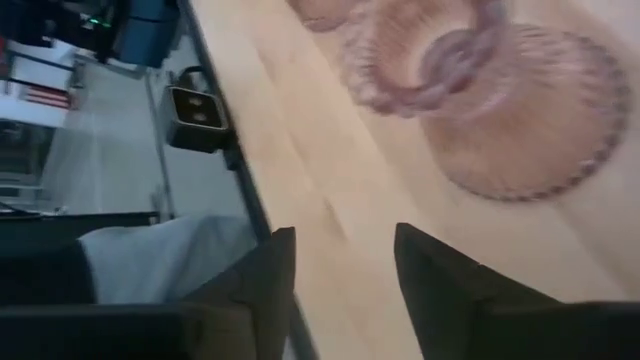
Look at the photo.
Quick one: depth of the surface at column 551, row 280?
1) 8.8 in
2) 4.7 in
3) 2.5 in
2
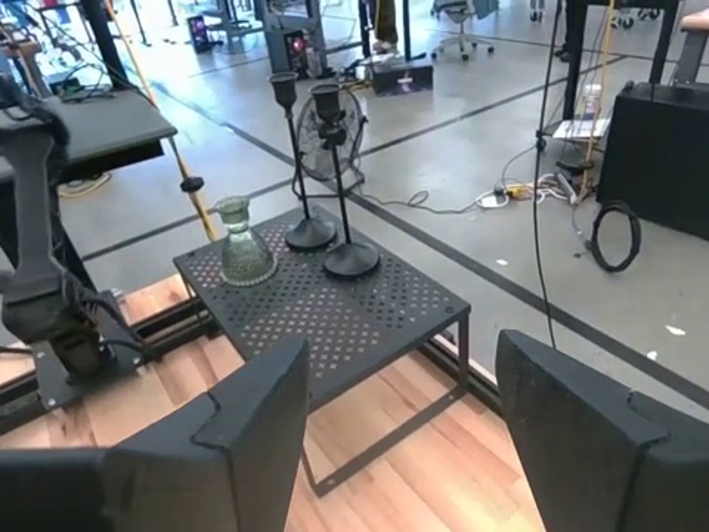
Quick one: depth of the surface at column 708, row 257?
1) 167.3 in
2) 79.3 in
2
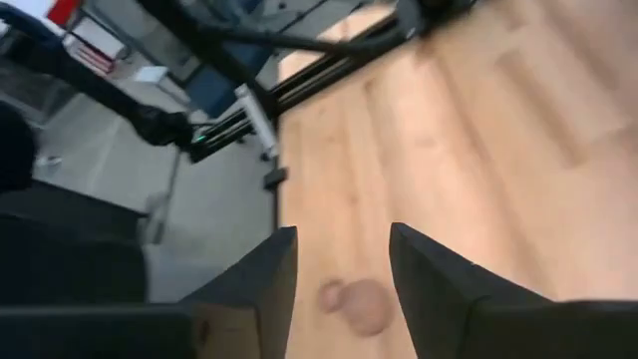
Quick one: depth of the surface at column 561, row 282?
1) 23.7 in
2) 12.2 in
2
